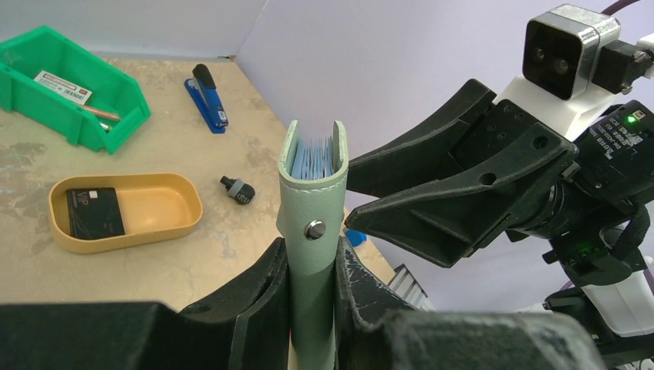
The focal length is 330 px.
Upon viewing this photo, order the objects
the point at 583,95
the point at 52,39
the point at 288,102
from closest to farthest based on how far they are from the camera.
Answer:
1. the point at 583,95
2. the point at 52,39
3. the point at 288,102

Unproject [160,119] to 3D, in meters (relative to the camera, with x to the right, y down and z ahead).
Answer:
(-0.331, -0.133, 0.634)

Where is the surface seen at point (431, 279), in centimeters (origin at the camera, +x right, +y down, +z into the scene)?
(24.2, 22.1, 80.2)

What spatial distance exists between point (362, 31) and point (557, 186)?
61.2 centimetres

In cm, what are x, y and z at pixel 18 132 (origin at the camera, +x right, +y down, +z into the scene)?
(-44.4, -8.0, 46.5)

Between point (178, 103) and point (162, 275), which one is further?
point (178, 103)

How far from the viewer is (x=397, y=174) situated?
228 millimetres

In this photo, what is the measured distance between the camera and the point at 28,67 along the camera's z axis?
49.0cm

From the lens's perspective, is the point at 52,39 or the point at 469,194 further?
the point at 52,39

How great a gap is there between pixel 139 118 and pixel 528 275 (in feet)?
2.635

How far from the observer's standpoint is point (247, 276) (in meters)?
0.092

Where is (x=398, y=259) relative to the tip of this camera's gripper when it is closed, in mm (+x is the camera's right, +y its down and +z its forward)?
(175, 154, 686)

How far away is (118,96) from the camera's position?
22.07 inches

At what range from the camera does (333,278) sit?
0.093 metres

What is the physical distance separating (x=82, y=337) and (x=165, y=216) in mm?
553

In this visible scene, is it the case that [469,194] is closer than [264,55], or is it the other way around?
[469,194]

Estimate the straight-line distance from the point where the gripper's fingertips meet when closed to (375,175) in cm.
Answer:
9.0

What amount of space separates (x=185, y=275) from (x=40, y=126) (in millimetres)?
308

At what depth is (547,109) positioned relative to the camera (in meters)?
0.199

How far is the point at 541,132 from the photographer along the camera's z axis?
18.0 centimetres

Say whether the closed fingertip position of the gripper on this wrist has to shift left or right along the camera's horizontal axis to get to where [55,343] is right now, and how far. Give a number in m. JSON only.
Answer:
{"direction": "left", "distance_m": 0.017}

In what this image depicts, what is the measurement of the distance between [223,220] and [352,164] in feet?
1.452

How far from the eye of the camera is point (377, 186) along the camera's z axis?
0.229m

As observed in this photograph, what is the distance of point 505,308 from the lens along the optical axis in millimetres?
723

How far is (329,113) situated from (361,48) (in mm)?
168

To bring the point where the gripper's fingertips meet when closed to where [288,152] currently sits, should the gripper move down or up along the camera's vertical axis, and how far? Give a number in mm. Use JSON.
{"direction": "up", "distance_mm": 37}

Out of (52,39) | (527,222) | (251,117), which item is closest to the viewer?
(527,222)
